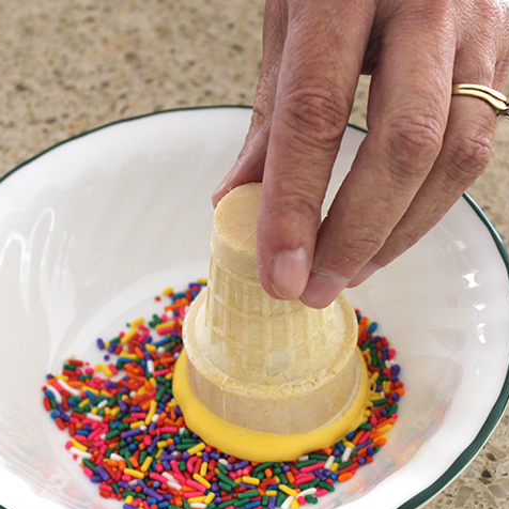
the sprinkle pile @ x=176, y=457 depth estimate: 39.1 cm
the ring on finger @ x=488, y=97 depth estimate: 31.0 cm
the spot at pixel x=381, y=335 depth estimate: 42.3 cm
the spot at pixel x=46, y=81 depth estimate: 52.3 cm
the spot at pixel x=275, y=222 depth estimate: 30.6 cm
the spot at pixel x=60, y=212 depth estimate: 42.9 cm
